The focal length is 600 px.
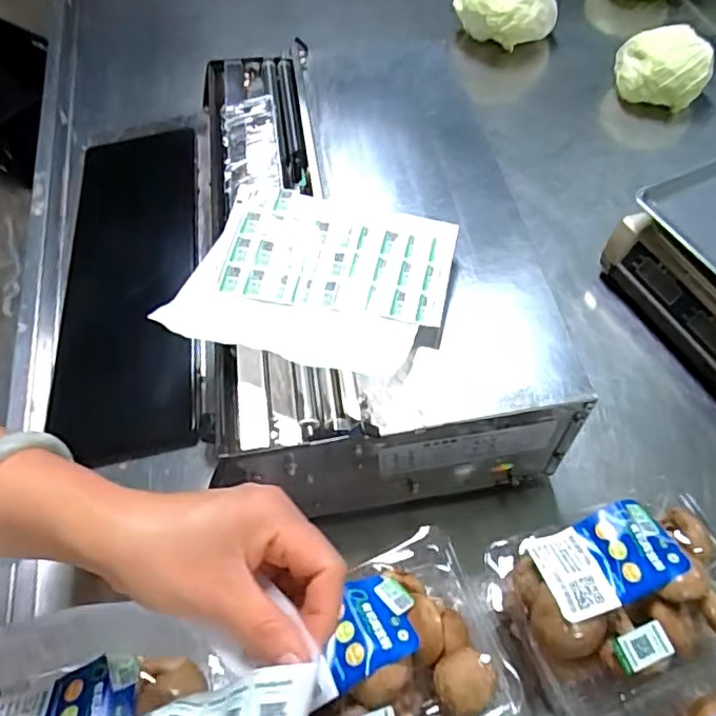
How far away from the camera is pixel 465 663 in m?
0.401

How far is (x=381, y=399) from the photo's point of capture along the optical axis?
44.8 centimetres

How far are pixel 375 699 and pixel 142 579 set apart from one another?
0.580 ft

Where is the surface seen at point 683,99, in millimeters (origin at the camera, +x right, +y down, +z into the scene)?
(454, -360, 802)

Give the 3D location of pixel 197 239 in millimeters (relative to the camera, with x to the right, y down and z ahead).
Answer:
(-161, -120, 610)

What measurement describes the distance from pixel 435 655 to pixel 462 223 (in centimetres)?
33.8

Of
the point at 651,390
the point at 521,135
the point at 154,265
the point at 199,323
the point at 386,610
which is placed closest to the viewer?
the point at 386,610

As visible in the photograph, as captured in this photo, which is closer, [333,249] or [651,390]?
[333,249]

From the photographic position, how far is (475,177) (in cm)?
55.8

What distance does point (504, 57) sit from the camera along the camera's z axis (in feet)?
3.105

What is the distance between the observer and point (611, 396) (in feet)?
2.039

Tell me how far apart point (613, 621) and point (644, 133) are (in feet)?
2.344

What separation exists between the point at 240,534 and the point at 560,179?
25.64 inches

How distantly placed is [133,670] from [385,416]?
0.740 ft

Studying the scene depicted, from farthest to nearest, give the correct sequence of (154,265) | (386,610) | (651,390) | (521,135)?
(521,135), (651,390), (154,265), (386,610)

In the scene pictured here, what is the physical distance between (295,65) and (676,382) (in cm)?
52.9

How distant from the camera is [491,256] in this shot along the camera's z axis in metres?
0.508

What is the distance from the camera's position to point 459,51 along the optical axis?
955 millimetres

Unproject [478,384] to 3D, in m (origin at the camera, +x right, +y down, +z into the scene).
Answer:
(0.090, 0.019, 0.447)

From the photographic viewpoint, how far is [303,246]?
0.492m

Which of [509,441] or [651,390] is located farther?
[651,390]

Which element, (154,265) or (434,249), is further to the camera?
(154,265)

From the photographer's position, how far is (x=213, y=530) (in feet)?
0.967
